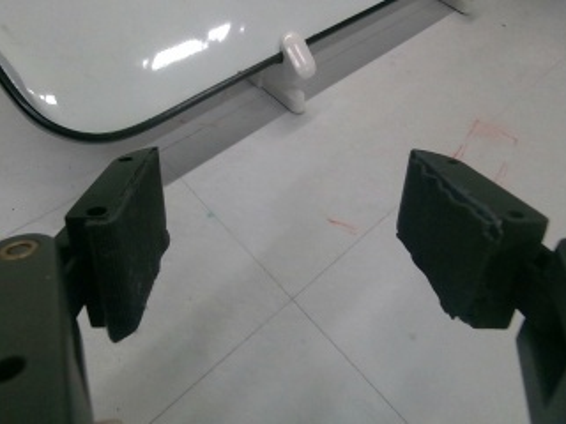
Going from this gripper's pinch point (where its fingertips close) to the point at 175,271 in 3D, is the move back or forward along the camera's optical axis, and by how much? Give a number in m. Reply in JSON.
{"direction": "forward", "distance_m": 0.042}

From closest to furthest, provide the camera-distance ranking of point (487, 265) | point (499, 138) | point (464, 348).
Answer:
point (487, 265)
point (464, 348)
point (499, 138)

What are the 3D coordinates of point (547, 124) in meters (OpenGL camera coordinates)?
(0.154, 0.051, -0.232)

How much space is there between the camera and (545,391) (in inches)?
2.64

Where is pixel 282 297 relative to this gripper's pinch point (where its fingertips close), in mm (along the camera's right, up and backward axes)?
(1, -38, -43)

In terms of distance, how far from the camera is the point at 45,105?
0.418 feet

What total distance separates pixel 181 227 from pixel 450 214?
108 millimetres

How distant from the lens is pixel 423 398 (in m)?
0.138

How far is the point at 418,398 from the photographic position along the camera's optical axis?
13.8 centimetres

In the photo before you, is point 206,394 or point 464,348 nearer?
point 206,394

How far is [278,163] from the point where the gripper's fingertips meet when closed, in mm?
81

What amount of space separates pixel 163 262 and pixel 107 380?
1.82 inches

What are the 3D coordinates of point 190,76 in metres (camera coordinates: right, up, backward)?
(-0.038, 0.056, -0.155)

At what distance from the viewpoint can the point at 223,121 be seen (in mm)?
196

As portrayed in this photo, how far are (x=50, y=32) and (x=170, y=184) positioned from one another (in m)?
0.072

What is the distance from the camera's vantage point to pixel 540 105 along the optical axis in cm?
24.0

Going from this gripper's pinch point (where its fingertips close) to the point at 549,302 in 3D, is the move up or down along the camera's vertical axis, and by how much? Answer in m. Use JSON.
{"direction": "down", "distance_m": 0.021}

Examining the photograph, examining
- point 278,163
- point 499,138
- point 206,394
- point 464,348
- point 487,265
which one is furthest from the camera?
point 499,138

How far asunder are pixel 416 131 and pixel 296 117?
0.066 m

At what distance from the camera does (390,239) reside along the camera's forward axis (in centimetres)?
17.2

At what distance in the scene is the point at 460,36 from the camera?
26.8 cm

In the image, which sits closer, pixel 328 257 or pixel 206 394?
pixel 206 394

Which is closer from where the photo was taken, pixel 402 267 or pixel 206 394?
pixel 206 394

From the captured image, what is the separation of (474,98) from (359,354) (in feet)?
0.570

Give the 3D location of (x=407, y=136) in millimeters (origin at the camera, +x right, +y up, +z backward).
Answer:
(66, 40, -209)

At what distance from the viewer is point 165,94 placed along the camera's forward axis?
150mm

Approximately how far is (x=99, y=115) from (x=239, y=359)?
0.336 feet
